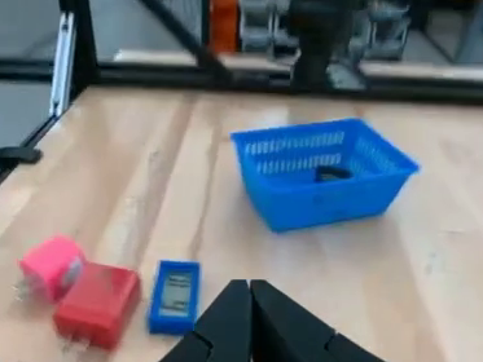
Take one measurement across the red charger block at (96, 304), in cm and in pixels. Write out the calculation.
Physical span ≈ 5.8 cm
Endpoints: (81, 339), (114, 267)
Apparent span = √((114 - 81)² + (339 - 267)²) = 79 px
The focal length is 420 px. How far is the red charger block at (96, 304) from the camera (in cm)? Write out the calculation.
Distance = focal length × physical span / apparent span = 420 × 5.8 / 79 = 30.8 cm
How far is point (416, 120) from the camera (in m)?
0.59
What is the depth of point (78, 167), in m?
0.49
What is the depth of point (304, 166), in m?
0.47
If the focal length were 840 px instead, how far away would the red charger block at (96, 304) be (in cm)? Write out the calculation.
Distance = focal length × physical span / apparent span = 840 × 5.8 / 79 = 61.7 cm
